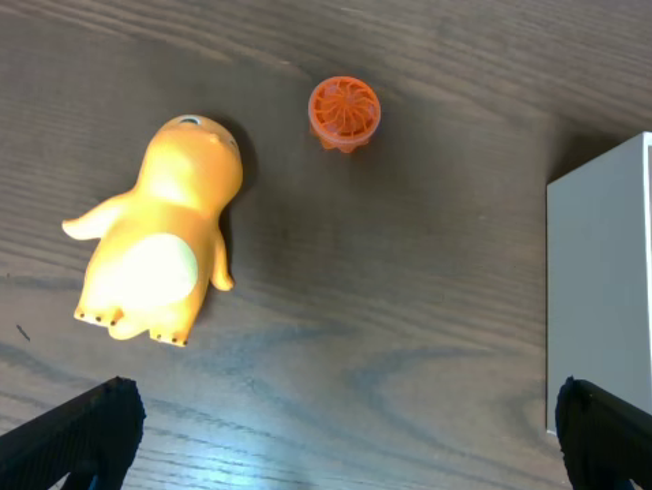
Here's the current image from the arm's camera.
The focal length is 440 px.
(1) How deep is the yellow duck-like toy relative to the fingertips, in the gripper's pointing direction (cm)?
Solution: Approx. 14.2 cm.
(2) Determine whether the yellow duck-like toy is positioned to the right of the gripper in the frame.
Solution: No.
